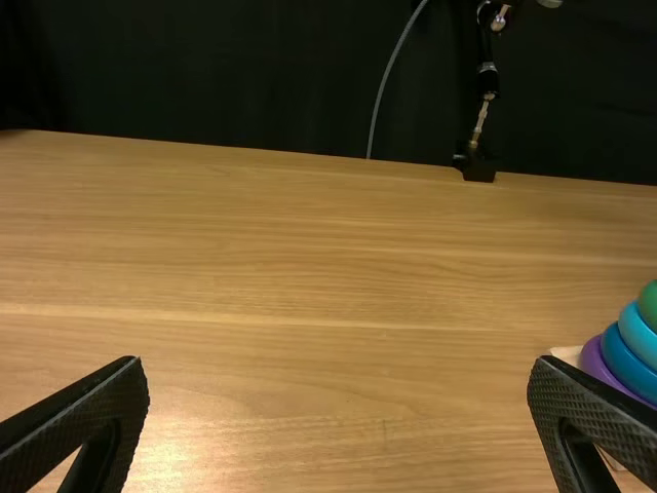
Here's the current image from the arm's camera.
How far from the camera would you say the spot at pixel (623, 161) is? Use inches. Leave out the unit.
28.4
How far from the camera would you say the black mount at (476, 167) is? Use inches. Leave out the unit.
23.0
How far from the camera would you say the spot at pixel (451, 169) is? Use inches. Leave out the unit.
24.5
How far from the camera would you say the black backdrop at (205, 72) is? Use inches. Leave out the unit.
23.8
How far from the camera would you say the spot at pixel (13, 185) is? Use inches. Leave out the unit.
17.3
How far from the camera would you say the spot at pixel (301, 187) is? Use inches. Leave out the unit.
20.2
